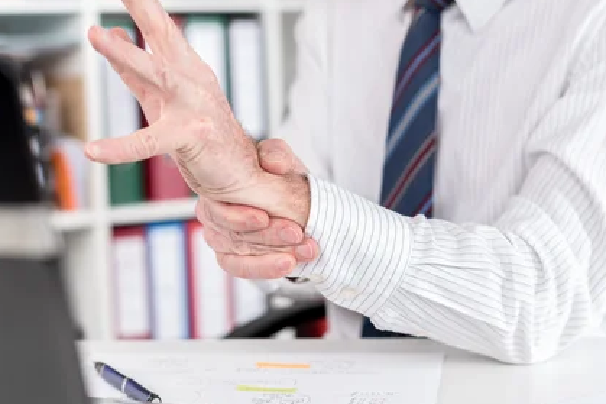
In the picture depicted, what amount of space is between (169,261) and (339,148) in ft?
3.33

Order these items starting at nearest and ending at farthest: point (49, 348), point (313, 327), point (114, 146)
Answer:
point (49, 348)
point (114, 146)
point (313, 327)

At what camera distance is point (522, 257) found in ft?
3.80

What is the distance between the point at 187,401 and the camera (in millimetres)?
964

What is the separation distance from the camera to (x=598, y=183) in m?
1.21

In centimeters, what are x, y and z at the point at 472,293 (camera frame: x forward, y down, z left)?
(112, 9, -17)

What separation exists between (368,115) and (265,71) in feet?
3.56

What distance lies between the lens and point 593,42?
4.51ft

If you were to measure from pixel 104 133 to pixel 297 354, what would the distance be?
55.8 inches

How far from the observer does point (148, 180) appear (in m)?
2.56

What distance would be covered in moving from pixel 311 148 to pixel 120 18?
984 millimetres

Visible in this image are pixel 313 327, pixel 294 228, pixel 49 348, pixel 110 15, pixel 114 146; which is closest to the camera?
pixel 49 348

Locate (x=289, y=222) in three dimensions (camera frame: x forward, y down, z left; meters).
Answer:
(1.05, 0.02, 0.01)

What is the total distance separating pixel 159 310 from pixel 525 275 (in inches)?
60.3

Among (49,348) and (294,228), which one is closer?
(49,348)

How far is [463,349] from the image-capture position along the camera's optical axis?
44.7 inches

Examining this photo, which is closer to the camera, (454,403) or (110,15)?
(454,403)

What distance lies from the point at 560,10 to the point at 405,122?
9.9 inches

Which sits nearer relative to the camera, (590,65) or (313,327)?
(590,65)

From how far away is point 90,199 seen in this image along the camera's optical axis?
244cm

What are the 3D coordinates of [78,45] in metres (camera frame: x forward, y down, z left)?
(2.41, -0.35, 0.50)

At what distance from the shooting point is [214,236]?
1116 millimetres

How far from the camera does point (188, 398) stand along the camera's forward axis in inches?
38.3
